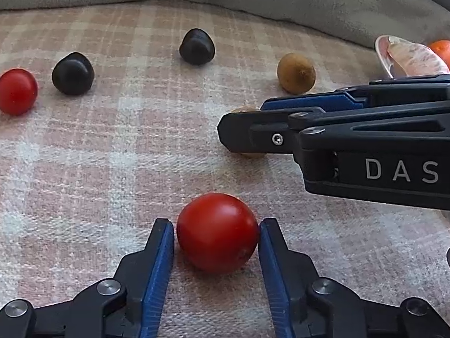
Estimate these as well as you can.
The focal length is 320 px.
- From this photo, how wide is the small red tomato at [218, 230], in cm? Round it. Don't use digits.
- Three centimetres
- Where along the depth axis is the small red tomato at [218, 230], counting from the camera, in cm? Round it. Don't use digits.
- Eleven centimetres
